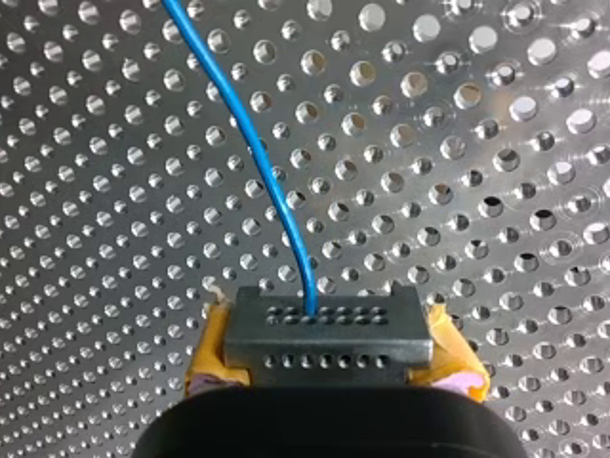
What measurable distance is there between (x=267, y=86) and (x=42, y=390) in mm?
277

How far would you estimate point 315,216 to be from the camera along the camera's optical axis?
255mm

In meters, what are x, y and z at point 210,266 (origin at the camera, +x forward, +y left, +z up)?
(0.288, 0.047, -0.019)

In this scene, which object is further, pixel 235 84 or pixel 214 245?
pixel 214 245

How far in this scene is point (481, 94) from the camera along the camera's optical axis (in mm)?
209

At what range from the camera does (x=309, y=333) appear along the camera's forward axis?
4.50 inches

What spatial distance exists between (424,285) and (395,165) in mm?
57

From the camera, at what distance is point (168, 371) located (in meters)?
0.336

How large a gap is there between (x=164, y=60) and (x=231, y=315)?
157mm

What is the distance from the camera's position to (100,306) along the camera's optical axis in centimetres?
33.0

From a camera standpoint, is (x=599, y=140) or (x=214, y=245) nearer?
(x=599, y=140)

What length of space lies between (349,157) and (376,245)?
4.1 cm

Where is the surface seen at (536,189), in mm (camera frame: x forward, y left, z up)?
(218, -88, 15)

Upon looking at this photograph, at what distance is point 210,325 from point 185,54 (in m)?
0.149

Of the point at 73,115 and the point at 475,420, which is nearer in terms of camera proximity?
the point at 475,420

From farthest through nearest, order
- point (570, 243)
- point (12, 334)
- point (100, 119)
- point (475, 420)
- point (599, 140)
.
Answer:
point (12, 334) > point (100, 119) > point (570, 243) > point (599, 140) > point (475, 420)

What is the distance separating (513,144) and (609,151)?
32 mm

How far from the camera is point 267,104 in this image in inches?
9.44

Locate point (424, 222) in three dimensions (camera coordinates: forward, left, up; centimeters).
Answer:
(23.9, -5.0, 0.3)

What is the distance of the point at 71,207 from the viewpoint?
0.305 metres

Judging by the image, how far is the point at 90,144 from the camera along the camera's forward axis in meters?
0.278

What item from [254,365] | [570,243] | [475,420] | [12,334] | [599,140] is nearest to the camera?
[475,420]

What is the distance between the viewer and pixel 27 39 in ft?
0.862
